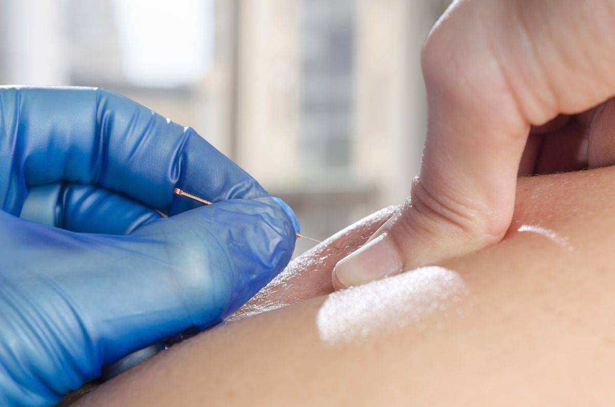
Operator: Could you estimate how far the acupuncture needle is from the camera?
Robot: 18.3 cm
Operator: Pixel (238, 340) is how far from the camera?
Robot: 13.0 cm
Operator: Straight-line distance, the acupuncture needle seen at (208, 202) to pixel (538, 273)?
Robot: 8.1 cm
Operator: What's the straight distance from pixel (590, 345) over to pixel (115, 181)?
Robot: 11.1 cm
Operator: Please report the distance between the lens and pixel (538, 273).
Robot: 12.5 cm
